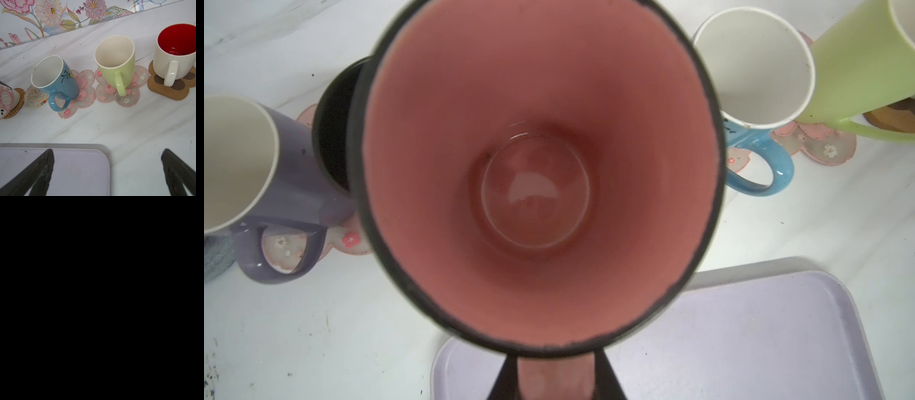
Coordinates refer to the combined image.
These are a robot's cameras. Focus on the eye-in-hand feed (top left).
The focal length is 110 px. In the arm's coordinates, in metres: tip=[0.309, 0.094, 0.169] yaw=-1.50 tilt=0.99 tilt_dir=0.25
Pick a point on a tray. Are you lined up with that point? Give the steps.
Tray: pixel (72, 169)
Spot straight below the gripper: (125, 155)
Offset right in the image ≈ -0.117 m
Offset up in the image ≈ -0.024 m
Image right, in the arm's axes = (cos(yaw), sin(yaw)) = (cos(-1.50), sin(-1.50)) = (0.071, -0.997)
Image up, in the arm's axes = (-sin(yaw), cos(yaw)) = (0.997, 0.071)
Move = offset right · image right + offset up · image up = -0.117 · (0.071, -0.997) + (-0.024) · (0.997, 0.071) = (-0.032, 0.115) m
Goal = tip + move = (0.309, 0.094) + (-0.032, 0.115) = (0.277, 0.209) m
Length of the move = √((-0.032)² + 0.115²) = 0.119 m
Lined up (within 0.02 m)? 0.119 ≥ 0.02, so no
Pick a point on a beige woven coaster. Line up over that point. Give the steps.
Beige woven coaster: pixel (35, 98)
Spot straight below the gripper: (125, 155)
Offset right in the image ≈ -0.279 m
Offset up in the image ≈ 0.157 m
Image right, in the arm's axes = (cos(yaw), sin(yaw)) = (cos(-1.50), sin(-1.50)) = (0.071, -0.997)
Image up, in the arm's axes = (-sin(yaw), cos(yaw)) = (0.997, 0.071)
Move = offset right · image right + offset up · image up = -0.279 · (0.071, -0.997) + 0.157 · (0.997, 0.071) = (0.137, 0.289) m
Goal = tip + move = (0.309, 0.094) + (0.137, 0.289) = (0.446, 0.383) m
Length of the move = √(0.137² + 0.289²) = 0.320 m
Lined up to begin with (within 0.02 m)? 0.320 ≥ 0.02, so no
